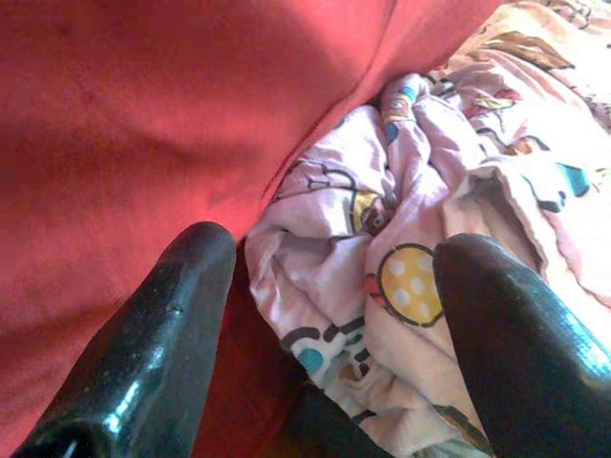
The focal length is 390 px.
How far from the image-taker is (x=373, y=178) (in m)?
0.377

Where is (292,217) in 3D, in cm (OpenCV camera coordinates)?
(-1.3, -0.9, 35.0)

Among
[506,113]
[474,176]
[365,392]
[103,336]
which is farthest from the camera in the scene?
[506,113]

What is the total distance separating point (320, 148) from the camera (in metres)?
0.380

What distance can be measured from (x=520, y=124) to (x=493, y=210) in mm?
360

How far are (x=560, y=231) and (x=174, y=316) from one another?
38.6 cm

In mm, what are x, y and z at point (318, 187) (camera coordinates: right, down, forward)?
(11, -37, 356)

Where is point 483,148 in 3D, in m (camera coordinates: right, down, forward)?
(0.253, -0.113, 0.548)

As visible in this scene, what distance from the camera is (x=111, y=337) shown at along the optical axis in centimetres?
6.0

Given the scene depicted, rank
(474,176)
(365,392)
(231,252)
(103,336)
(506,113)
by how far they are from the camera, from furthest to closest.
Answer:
(506,113) → (365,392) → (474,176) → (231,252) → (103,336)

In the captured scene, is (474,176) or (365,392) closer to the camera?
(474,176)

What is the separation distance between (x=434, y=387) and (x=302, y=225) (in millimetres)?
179

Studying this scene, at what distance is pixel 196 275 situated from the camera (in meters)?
0.074

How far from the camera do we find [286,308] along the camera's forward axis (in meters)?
0.351

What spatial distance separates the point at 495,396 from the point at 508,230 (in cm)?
29.0

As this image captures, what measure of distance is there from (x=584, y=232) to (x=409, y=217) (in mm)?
188

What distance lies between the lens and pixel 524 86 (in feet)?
2.336

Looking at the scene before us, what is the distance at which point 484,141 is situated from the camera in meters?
0.567

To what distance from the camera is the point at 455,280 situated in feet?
0.300

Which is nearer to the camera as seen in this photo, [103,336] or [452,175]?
[103,336]

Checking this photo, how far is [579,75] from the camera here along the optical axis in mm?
772

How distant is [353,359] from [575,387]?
0.331 meters

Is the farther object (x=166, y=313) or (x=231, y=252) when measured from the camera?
(x=231, y=252)
